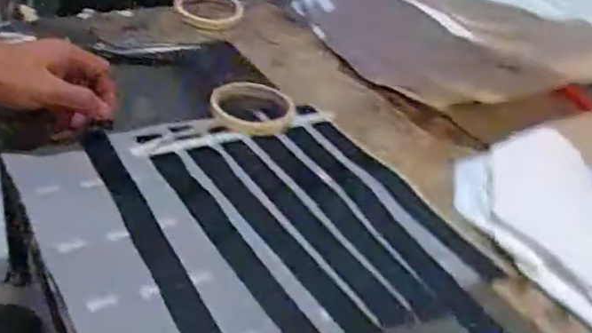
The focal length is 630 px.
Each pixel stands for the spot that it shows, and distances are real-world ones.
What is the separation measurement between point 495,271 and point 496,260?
13mm

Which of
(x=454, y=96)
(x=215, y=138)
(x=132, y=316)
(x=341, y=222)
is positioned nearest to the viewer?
(x=132, y=316)

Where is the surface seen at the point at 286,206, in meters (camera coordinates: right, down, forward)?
(-0.009, 0.033, 0.542)

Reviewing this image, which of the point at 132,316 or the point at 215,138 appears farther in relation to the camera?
the point at 215,138

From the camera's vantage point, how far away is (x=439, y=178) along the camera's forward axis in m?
0.62

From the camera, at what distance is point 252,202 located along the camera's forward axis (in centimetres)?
53.5

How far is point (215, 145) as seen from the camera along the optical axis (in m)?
0.59

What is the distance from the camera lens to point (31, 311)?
0.84 metres

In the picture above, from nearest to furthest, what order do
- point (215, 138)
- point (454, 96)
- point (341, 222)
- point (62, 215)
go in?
point (62, 215), point (341, 222), point (215, 138), point (454, 96)

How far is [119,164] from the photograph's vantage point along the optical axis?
0.54 metres

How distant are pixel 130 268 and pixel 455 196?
1.003ft

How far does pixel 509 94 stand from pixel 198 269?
42.2 centimetres

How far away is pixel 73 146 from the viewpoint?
551mm

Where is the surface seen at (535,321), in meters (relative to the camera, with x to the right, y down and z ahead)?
(0.175, 0.113, 0.490)

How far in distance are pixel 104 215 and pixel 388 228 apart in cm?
23.5

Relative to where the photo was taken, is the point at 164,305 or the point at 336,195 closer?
the point at 164,305

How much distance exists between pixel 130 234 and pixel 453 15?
378 millimetres

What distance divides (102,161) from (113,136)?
3.5 cm

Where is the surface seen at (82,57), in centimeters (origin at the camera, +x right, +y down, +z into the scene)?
(-19.1, -9.7, 54.5)

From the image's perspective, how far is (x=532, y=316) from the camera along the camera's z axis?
0.50m

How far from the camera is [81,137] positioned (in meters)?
0.56

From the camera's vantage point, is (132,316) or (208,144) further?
(208,144)

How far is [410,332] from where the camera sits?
0.46 metres
